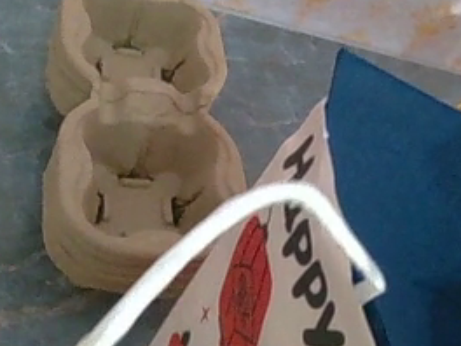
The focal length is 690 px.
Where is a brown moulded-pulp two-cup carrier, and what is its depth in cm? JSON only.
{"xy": [144, 163], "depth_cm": 42.2}
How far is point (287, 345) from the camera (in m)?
0.181
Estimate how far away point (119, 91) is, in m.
0.412
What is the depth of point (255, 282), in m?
0.203
